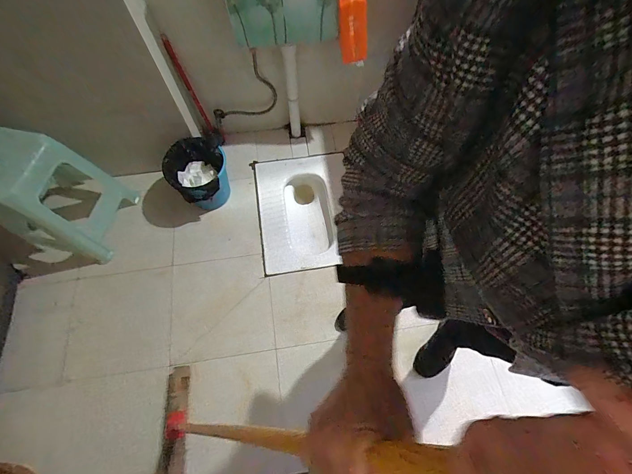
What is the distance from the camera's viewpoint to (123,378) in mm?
1153

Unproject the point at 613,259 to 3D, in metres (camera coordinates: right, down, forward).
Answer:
(0.156, 0.012, 0.161)

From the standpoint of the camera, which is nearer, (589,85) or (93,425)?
(589,85)

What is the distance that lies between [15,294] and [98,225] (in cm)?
41.6

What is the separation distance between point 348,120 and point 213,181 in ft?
2.266

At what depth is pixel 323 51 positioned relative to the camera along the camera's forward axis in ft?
3.563

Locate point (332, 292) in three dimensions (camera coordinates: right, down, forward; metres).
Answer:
(0.067, 0.233, 1.289)

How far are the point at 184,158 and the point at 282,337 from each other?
0.798 meters

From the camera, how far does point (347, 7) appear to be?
87.8 centimetres

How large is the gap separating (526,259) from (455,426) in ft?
3.837

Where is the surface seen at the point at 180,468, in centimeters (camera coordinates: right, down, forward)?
(-45.4, 77.7, 103.1)

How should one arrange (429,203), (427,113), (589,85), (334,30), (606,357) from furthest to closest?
1. (334,30)
2. (429,203)
3. (427,113)
4. (606,357)
5. (589,85)

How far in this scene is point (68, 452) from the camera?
1.034 m

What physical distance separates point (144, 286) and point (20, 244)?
492mm

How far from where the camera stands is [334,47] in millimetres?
1097

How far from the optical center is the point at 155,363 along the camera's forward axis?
1185 mm

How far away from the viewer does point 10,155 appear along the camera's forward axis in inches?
38.55

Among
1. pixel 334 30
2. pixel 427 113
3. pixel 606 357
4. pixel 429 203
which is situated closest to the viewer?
pixel 606 357

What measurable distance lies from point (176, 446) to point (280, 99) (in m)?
1.321

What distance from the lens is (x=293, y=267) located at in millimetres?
1339

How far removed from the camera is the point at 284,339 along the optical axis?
1.214m

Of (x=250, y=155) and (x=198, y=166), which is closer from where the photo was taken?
(x=198, y=166)

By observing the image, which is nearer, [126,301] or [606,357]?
[606,357]
